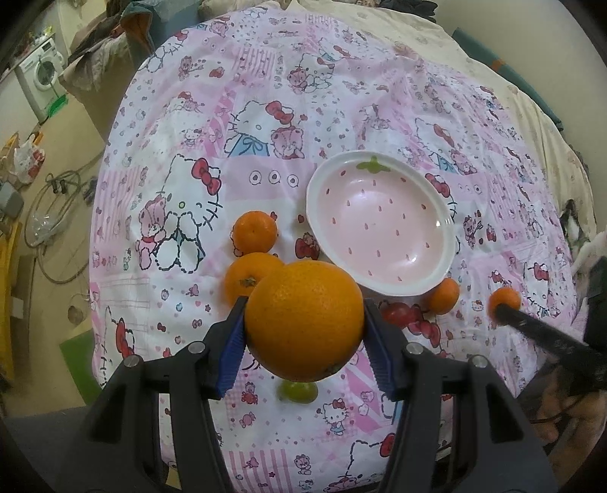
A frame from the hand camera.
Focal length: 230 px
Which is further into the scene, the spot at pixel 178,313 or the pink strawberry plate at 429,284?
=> the pink strawberry plate at 429,284
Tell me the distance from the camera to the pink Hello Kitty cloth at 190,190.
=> 0.225m
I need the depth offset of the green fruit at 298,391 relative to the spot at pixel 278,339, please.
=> 0.084m
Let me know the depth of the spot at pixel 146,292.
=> 0.183m
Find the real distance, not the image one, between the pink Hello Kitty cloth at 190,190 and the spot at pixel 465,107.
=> 0.688m
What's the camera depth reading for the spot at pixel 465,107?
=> 0.451m
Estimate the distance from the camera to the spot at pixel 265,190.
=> 0.258m
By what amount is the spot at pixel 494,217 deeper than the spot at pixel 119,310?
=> 0.132m
